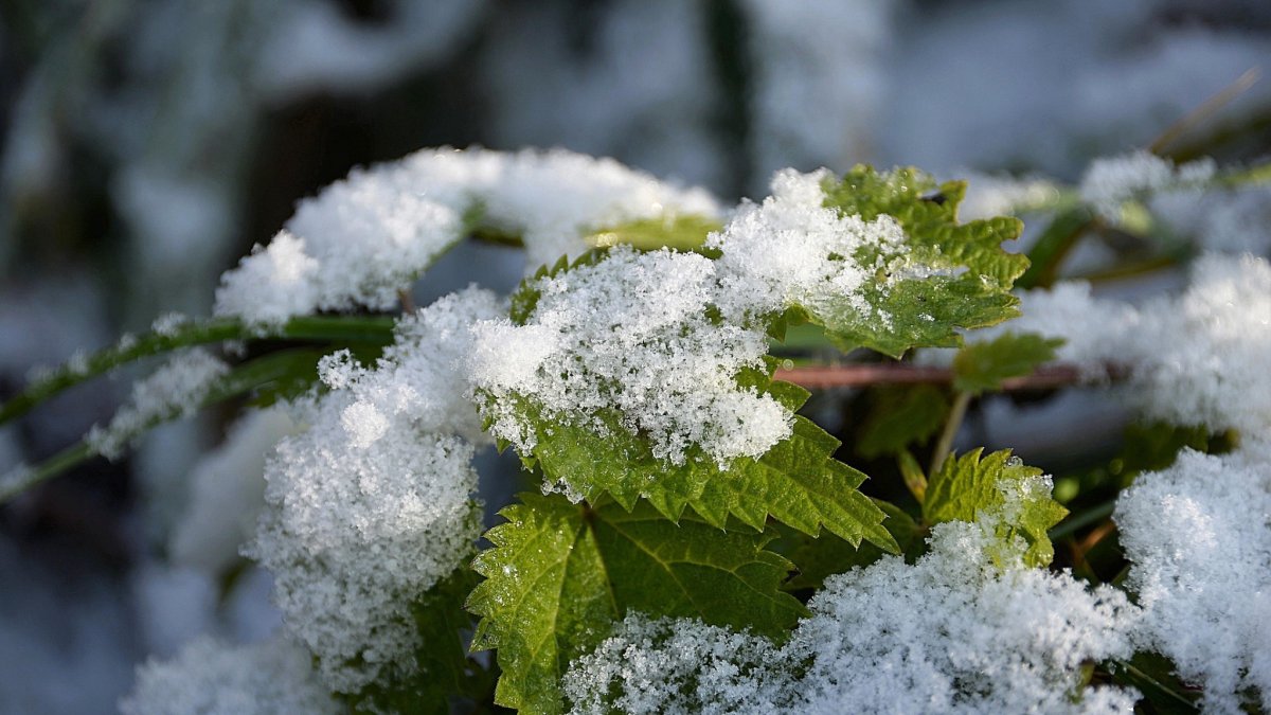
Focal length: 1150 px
So how far away from us is the green stem at <949, 430> in this picture?
Options: 15.3 cm | 25.1 cm
Answer:
15.3 cm
Which is at a greater distance from the camera, the branch at <932, 375> or the thin twig at <1206, 109>?
Options: the thin twig | the branch
Answer:
the thin twig
What is the distance between the camera and the green leaf at <708, 482>?
Options: 7.1 cm | 11.4 cm
Answer:
11.4 cm
